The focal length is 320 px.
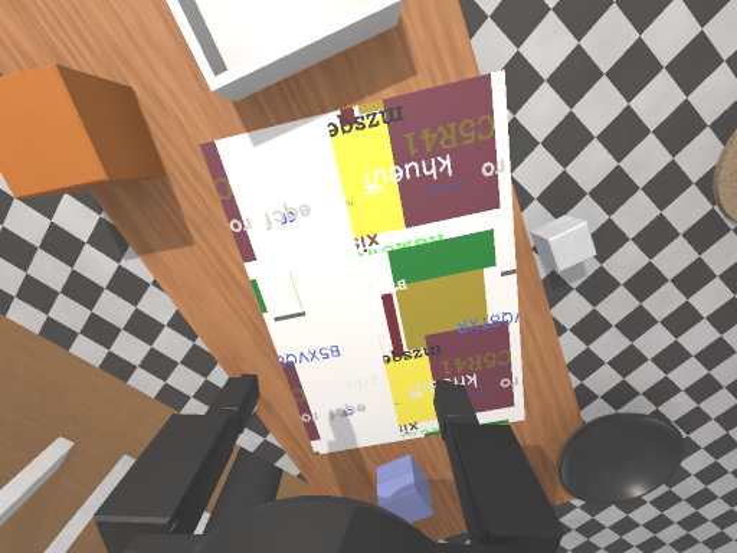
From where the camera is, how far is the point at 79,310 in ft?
0.869

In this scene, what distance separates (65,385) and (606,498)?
196.3cm

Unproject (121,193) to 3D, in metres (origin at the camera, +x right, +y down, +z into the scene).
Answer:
(-0.180, -0.060, 0.230)

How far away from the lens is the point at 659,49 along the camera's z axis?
20.2 centimetres

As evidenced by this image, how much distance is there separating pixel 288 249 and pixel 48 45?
19.3 centimetres

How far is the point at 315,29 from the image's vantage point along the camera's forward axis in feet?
0.551

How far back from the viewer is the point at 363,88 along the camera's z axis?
20.8 cm

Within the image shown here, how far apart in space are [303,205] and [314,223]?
1.6 cm

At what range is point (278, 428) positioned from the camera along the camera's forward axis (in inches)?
12.12

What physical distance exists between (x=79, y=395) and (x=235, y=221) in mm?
1806

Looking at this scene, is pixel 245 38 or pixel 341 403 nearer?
pixel 245 38

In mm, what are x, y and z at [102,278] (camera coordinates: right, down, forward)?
(-214, 2, 255)

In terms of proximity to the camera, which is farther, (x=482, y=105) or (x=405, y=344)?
(x=405, y=344)

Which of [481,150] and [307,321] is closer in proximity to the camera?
[481,150]

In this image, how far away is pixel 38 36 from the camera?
7.76 inches

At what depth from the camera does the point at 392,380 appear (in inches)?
11.36

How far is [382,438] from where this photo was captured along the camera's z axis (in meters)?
0.313

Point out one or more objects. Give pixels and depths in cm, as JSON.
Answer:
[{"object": "bowl", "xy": [619, 457], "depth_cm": 31.8}, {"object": "block", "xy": [563, 242], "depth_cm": 21.8}, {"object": "cube", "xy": [403, 488], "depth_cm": 29.0}]
